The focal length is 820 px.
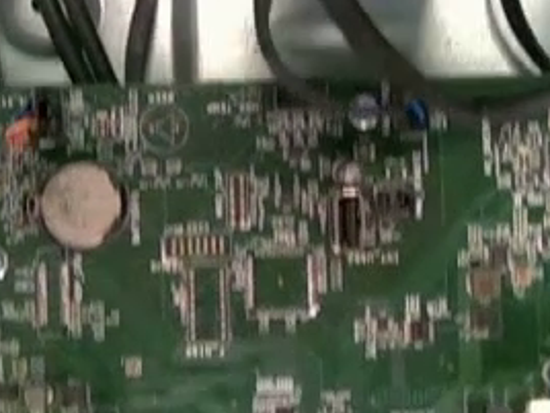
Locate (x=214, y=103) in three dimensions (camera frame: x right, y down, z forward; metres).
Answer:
(-0.015, -0.026, 0.205)

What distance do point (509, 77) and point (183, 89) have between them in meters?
0.08

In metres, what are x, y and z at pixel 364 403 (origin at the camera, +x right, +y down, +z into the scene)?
(0.022, 0.049, 0.206)

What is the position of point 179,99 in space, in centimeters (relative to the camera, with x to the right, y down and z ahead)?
(-2.4, -2.7, 20.5)

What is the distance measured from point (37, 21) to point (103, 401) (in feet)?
0.34

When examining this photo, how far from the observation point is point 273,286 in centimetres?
20.5

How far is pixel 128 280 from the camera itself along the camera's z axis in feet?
0.67

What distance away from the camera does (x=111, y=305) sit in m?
0.20

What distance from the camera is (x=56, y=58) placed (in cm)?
21.9

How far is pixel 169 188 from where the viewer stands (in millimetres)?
205

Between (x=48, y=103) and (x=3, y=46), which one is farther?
(x=3, y=46)

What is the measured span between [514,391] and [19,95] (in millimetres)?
144

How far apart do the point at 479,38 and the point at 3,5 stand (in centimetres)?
13.0

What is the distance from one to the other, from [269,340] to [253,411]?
0.02 m

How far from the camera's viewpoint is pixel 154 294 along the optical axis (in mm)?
205

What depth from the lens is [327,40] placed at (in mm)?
218

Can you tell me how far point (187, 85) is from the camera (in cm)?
20.5

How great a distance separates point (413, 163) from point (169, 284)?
2.69 inches

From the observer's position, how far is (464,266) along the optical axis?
8.12 inches
